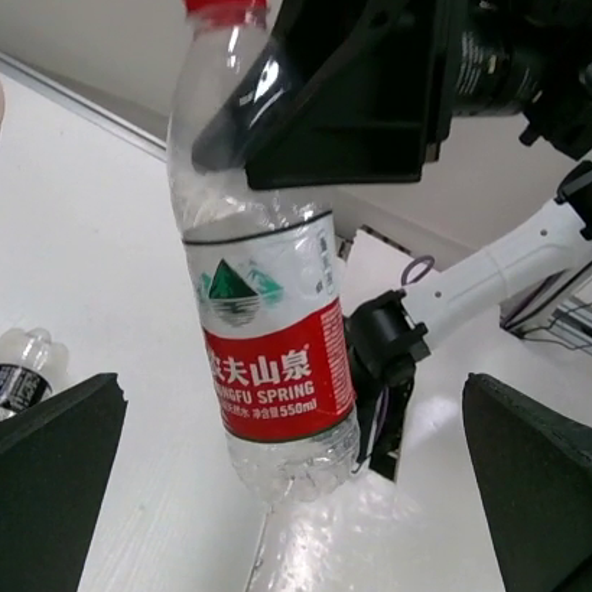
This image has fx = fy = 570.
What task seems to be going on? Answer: Robot arms handling a water bottle
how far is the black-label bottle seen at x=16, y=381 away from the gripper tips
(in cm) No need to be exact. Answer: 40
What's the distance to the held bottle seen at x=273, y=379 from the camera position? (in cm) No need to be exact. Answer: 24
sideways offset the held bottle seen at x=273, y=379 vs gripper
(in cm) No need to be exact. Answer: left: 1
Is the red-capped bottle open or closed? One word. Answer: Closed
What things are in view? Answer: Two plastic bottles, robot arms, black grippers, white table
